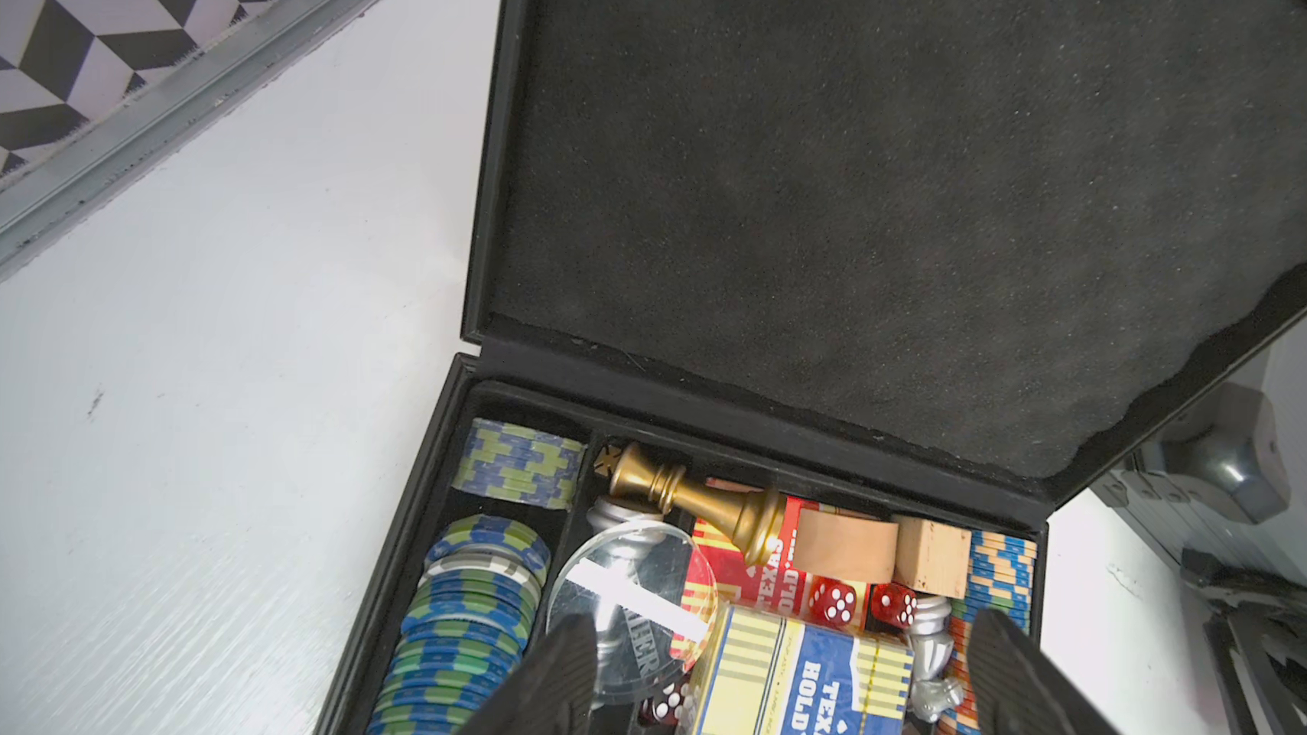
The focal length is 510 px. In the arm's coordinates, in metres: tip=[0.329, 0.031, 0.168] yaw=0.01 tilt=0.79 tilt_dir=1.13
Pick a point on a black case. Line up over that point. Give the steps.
Black case: pixel (568, 385)
Where the gripper would land: (603, 514)
Error right in the picture ≈ -0.018 m
Error up in the picture ≈ 0.048 m
Picture right, in the arm's axes = (cos(yaw), sin(yaw)) = (cos(0.01), sin(0.01)) = (1.000, 0.010)
Picture up, in the arm's axes = (-sin(yaw), cos(yaw)) = (-0.010, 1.000)
Move = error right × picture right + error up × picture up = -0.018 × (1.000, 0.010) + 0.048 × (-0.010, 1.000) = (-0.018, 0.048) m
Goal = tip + move = (0.329, 0.031) + (-0.018, 0.048) = (0.311, 0.079) m
Distance to move = √((-0.018)² + 0.048²) = 0.051 m
Lined up before the move (within 0.02 m)? 0.051 ≥ 0.02, so no
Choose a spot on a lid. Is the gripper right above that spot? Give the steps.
Lid: pixel (945, 139)
Where the gripper would land: (603, 514)
Error right in the picture ≈ 0.080 m
Error up in the picture ≈ 0.114 m
Picture right, in the arm's axes = (cos(yaw), sin(yaw)) = (cos(0.01), sin(0.01)) = (1.000, 0.010)
Picture up, in the arm's axes = (-sin(yaw), cos(yaw)) = (-0.010, 1.000)
Move = error right × picture right + error up × picture up = 0.080 × (1.000, 0.010) + 0.114 × (-0.010, 1.000) = (0.079, 0.115) m
Goal = tip + move = (0.329, 0.031) + (0.079, 0.115) = (0.408, 0.146) m
Distance to move = √(0.079² + 0.115²) = 0.140 m
Lined up (within 0.02 m)? 0.140 ≥ 0.02, so no
